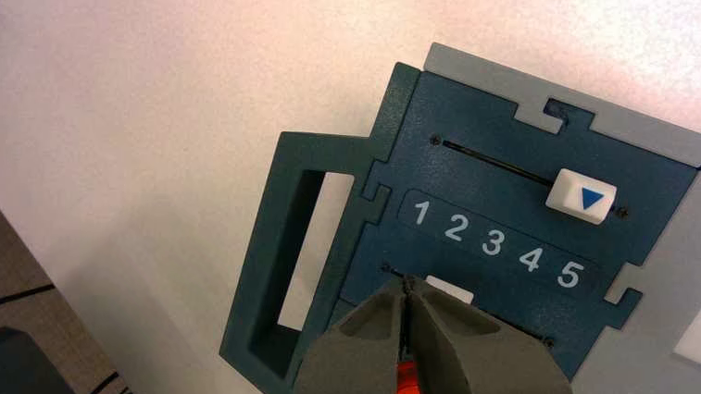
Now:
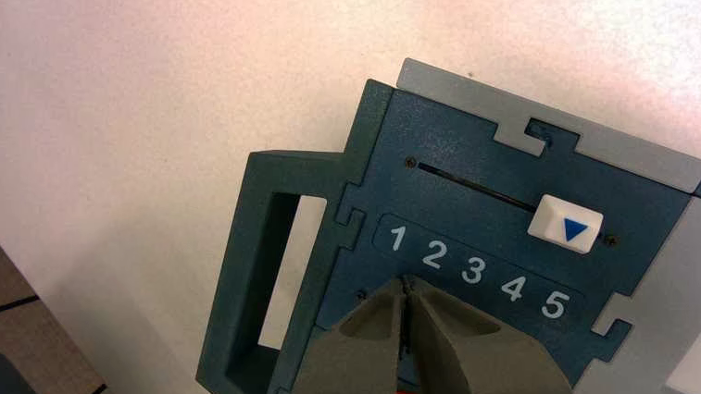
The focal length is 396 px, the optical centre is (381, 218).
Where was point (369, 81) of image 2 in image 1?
[397, 64]
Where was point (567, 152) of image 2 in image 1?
[583, 129]
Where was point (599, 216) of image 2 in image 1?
[613, 189]
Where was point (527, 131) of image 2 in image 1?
[545, 111]
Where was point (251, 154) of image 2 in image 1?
[282, 134]
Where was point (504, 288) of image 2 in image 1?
[522, 259]
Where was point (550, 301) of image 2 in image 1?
[565, 271]
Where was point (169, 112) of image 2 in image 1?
[191, 102]
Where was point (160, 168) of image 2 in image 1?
[180, 157]
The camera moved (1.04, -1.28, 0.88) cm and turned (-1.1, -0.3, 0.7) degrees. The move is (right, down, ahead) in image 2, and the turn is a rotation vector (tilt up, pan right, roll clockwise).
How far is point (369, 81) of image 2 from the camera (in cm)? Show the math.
Match in image 1: (397, 64)
Lens distortion: small
With the camera's turn undone = (397, 64) rotated by (1.1, 0.3, -0.7) degrees = (397, 55)
Shift in x = 397 - 369 = 28 px
Pixels from centre = 397 - 381 = 16 px
Depth = (focal length · move right - pixels from centre · move ahead) / shift = (396 · 1.04 - 16 · 0.88) / 28 = (411.84 - 14.08) / 28 = 397.76 / 28 = 14.2 cm
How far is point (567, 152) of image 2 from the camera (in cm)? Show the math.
Match in image 1: (583, 129)
Lens distortion: small
With the camera's turn undone = (583, 129) rotated by (1.1, 0.3, -0.7) degrees = (585, 118)
Shift in y = 118 - 152 = -34 px
Pixels from centre = 118 - 218 = -100 px
Depth = (focal length · move down - pixels from centre · move ahead) / shift = (396 · (-1.28) - (-100) · 0.88) / (-34) = (-506.88 - (-88)) / (-34) = -418.88 / (-34) = 12.3 cm
